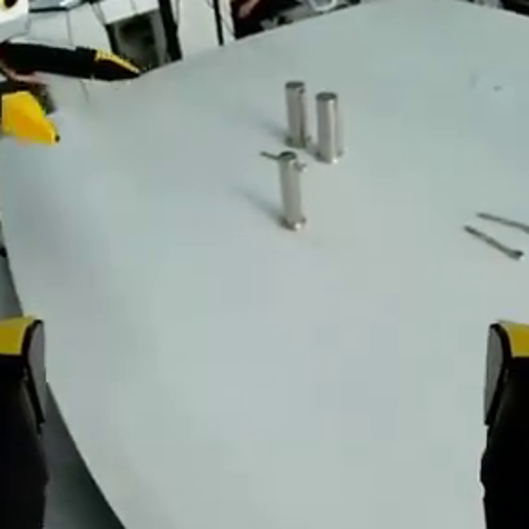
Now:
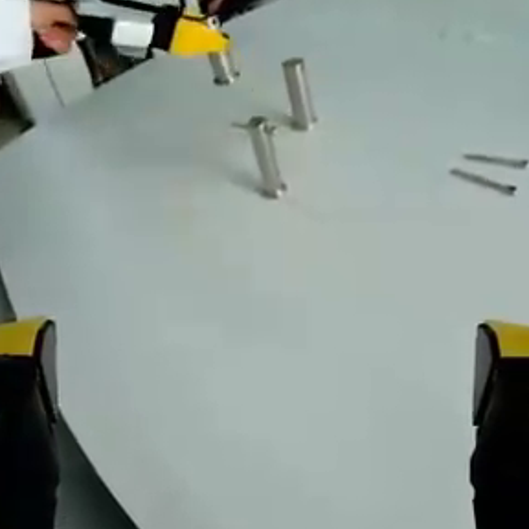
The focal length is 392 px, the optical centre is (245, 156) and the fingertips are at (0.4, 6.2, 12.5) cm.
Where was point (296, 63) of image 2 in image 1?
[329, 98]
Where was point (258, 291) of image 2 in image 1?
[269, 321]
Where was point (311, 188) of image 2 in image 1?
[330, 224]
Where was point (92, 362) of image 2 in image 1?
[98, 369]
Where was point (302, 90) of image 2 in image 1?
[331, 126]
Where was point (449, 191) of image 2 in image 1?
[460, 247]
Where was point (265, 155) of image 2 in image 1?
[290, 188]
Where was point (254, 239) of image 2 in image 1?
[270, 270]
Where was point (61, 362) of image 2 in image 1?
[49, 362]
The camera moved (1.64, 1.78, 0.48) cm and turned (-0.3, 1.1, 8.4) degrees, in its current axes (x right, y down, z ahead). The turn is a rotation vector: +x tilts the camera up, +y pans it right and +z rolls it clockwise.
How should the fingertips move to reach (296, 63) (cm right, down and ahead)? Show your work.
Match in image 1: (329, 98)
Lens distortion: small
Corrected for the turn = (329, 98) rotated by (0.3, -1.1, -8.4) degrees = (312, 85)
Disparity in y = 85 − 63 = 22 px
Pixels from centre = 85 − 156 = -71 px
Depth = (focal length × move down − pixels from centre × move ahead) / disparity = (392 × 1.78 − (-71) × 0.48) / 22 = (697.76 − (-34.08)) / 22 = 731.84 / 22 = 33.3 cm
Right of the camera ≈ 4.5 cm
Down from the camera ≈ -8.1 cm
From the fingertips = (right, down, depth) − fingertips = (4.5, -8.1, 33.3) − (0.4, 6.2, 12.5) = (4.1, -14.3, 20.8) cm
Between the fingers? no
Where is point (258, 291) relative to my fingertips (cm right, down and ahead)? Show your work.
Match in image 1: (269, 321)
Lens distortion: too large to triangulate
Depth by eye ≈ 22.3 cm
Right of the camera ≈ 0.8 cm
Down from the camera ≈ 8.0 cm
From the fingertips = (right, down, depth) − fingertips = (0.8, 8.0, 22.3) − (0.4, 6.2, 12.5) = (0.4, 1.8, 9.8) cm
Between the fingers? no
